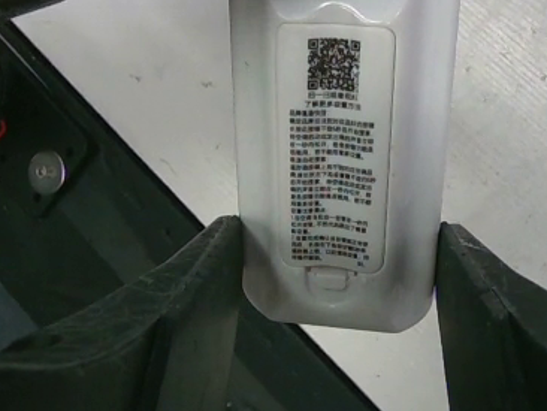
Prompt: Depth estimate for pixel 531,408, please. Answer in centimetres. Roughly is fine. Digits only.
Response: 6

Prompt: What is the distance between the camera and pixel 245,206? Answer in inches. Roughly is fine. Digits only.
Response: 5

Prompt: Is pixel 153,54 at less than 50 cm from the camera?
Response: Yes

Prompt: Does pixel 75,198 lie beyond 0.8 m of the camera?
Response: No

